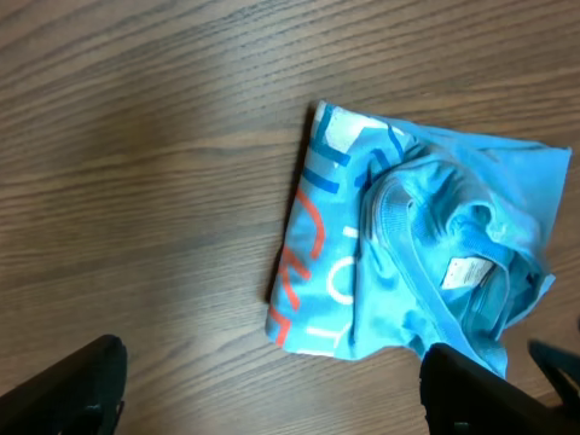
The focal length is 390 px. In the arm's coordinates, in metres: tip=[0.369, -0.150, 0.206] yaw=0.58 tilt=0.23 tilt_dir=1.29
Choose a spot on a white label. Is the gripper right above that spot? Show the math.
White label: at (467, 270)
Going straight down, the gripper lands at: (225, 177)
Offset right in the picture ≈ 0.182 m
Offset up in the picture ≈ -0.068 m
Picture right, in the arm's axes = (cos(yaw), sin(yaw)) = (cos(0.58), sin(0.58)) = (0.836, 0.548)
Picture up, in the arm's axes = (-sin(yaw), cos(yaw)) = (-0.548, 0.836)
Move = offset right · picture right + offset up · picture up = 0.182 · (0.836, 0.548) + (-0.068) · (-0.548, 0.836) = (0.189, 0.043) m
Target = tip + move = (0.369, -0.150) + (0.189, 0.043) = (0.558, -0.107) m
Distance to move = √(0.189² + 0.043²) = 0.194 m
Lined up (within 0.02 m)? 0.194 ≥ 0.02, so no
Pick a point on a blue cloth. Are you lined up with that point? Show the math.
Blue cloth: at (413, 271)
Going straight down, the gripper lands at: (225, 177)
Offset right in the picture ≈ 0.130 m
Offset up in the picture ≈ -0.060 m
Picture right, in the arm's axes = (cos(yaw), sin(yaw)) = (cos(0.58), sin(0.58)) = (0.836, 0.548)
Picture up, in the arm's axes = (-sin(yaw), cos(yaw)) = (-0.548, 0.836)
Move = offset right · picture right + offset up · picture up = 0.130 · (0.836, 0.548) + (-0.060) · (-0.548, 0.836) = (0.142, 0.021) m
Target = tip + move = (0.369, -0.150) + (0.142, 0.021) = (0.511, -0.129) m
Distance to move = √(0.142² + 0.021²) = 0.144 m
Lined up (within 0.02 m)? 0.144 ≥ 0.02, so no
